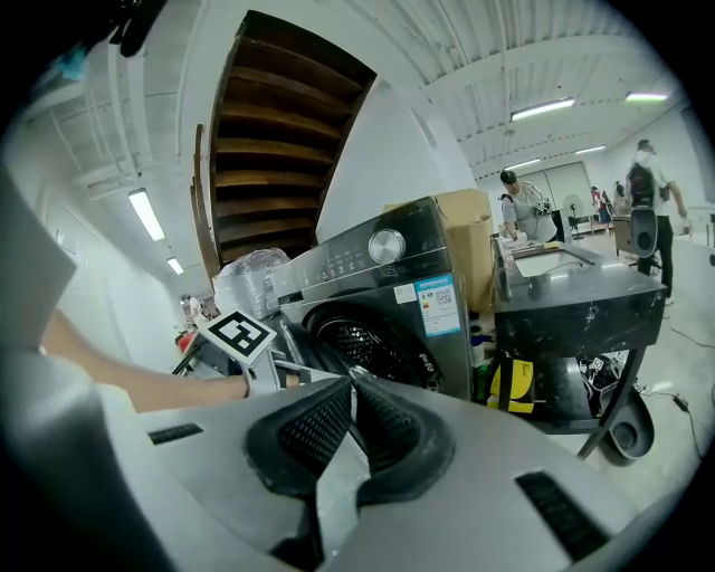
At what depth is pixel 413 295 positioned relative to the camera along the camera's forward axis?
30.5 cm

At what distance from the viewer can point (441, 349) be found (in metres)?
0.31

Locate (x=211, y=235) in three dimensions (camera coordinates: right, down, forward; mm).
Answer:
(-1541, -594, 1397)

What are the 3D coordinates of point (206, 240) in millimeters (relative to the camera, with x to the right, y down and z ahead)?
(-1581, -528, 1363)

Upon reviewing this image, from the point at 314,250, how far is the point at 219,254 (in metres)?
1.63

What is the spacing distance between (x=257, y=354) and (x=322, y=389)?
102 millimetres

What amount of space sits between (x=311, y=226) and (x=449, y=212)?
1.77 metres

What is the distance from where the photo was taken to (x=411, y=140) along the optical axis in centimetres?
111.1

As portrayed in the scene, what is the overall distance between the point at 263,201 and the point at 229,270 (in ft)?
3.08

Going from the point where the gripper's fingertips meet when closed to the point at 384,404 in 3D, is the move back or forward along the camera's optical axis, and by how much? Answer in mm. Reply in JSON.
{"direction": "back", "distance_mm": 27}

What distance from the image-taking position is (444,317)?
28.9 centimetres

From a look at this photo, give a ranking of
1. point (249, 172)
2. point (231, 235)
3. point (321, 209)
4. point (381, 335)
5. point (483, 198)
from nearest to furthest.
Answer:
point (381, 335) < point (483, 198) < point (249, 172) < point (231, 235) < point (321, 209)

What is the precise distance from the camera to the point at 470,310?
0.79 meters

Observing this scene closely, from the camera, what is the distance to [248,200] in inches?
51.58

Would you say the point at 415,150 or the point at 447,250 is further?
the point at 415,150

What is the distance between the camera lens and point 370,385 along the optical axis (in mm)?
94

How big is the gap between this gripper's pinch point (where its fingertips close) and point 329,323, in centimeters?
36.0

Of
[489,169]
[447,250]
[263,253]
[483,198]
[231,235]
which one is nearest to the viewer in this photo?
[447,250]

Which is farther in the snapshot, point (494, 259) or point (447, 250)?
point (494, 259)

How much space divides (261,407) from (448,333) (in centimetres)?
31.5

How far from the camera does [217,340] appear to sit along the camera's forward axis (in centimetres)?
13.2

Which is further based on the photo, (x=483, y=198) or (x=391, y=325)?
(x=483, y=198)

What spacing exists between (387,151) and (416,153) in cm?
27.2

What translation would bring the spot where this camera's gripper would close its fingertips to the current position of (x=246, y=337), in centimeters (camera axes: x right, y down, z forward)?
(-11.2, -0.4, 5.1)

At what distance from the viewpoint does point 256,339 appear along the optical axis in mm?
165

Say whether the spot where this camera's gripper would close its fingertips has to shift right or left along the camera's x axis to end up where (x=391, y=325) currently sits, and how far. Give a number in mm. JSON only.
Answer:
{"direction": "right", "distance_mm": 76}

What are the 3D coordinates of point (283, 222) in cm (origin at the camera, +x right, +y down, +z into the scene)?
(-86.9, -79.4, 177.7)
